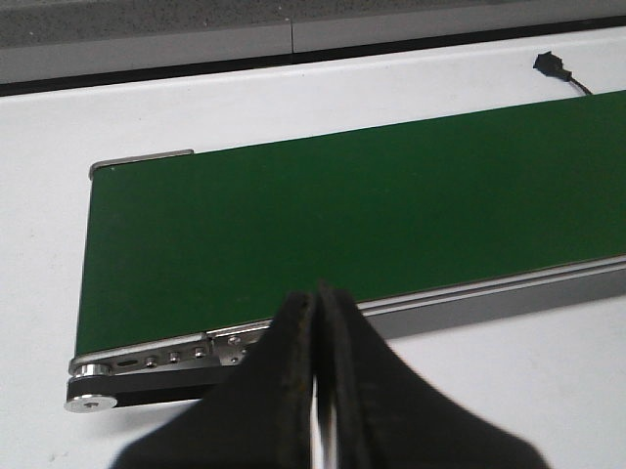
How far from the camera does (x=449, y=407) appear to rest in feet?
0.219

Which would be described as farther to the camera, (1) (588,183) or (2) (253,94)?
(2) (253,94)

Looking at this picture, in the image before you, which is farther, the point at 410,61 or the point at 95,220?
the point at 410,61

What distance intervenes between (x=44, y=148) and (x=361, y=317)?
1.544 feet

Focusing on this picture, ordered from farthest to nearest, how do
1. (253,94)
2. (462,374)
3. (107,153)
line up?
1. (253,94)
2. (107,153)
3. (462,374)

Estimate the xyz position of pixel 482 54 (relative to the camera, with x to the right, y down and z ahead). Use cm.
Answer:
(19.5, -18.3, 55.8)

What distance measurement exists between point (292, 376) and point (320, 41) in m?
0.513

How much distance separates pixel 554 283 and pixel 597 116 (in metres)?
0.156

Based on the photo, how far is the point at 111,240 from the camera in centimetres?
32.9

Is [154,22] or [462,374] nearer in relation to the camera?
[462,374]

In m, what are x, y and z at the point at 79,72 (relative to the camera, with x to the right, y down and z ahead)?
(-0.253, -0.152, 0.523)

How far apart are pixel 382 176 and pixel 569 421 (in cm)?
21.0

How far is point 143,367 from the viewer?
0.951 ft

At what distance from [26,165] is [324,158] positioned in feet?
0.966

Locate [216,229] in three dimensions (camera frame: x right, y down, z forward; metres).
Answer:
(-0.068, 0.011, 0.335)

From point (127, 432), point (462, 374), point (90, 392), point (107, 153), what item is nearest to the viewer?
point (90, 392)

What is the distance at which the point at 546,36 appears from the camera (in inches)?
22.63

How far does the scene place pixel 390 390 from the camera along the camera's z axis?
0.071 metres

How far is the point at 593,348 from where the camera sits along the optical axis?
355mm

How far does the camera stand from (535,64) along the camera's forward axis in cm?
53.9

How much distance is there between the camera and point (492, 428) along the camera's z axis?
2.43 inches

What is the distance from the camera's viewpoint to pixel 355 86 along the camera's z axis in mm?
526

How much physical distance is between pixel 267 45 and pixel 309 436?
1.692 feet
